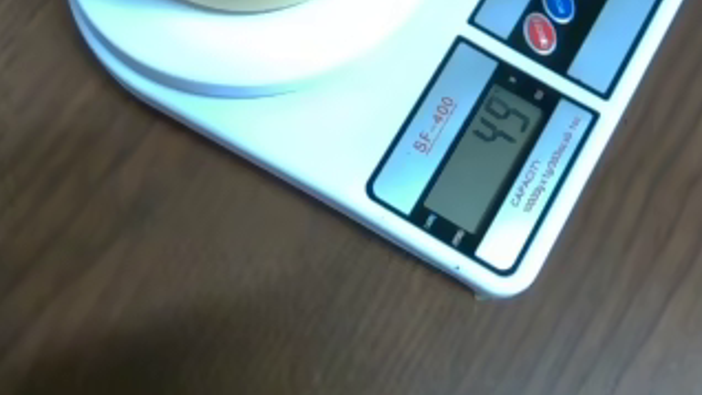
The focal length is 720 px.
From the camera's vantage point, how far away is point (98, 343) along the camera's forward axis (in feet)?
0.793

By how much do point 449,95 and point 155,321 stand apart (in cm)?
12.8

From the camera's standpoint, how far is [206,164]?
0.866ft

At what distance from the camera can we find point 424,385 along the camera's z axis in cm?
23.5

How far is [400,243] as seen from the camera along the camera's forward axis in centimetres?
23.9

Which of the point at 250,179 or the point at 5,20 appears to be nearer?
the point at 250,179

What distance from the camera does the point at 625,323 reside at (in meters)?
0.241

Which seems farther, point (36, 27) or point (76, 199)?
point (36, 27)

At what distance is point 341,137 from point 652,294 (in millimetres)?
116

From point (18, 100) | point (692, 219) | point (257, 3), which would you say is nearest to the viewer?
point (257, 3)

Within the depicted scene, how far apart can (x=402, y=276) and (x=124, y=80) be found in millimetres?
121

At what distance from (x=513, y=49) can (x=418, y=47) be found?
33 mm

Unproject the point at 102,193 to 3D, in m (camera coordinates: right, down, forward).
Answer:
(-0.092, -0.002, 0.261)

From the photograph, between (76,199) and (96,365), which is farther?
(76,199)

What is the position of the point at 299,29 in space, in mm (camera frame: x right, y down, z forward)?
(-18, -56, 242)

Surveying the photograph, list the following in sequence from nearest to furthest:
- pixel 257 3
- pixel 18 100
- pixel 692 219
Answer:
pixel 257 3 → pixel 692 219 → pixel 18 100

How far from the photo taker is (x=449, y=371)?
0.236m

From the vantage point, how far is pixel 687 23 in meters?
0.279

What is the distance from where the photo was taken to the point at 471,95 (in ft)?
0.821

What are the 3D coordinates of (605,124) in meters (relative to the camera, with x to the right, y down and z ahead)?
(0.086, -0.025, 0.251)

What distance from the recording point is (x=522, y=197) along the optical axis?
0.791ft
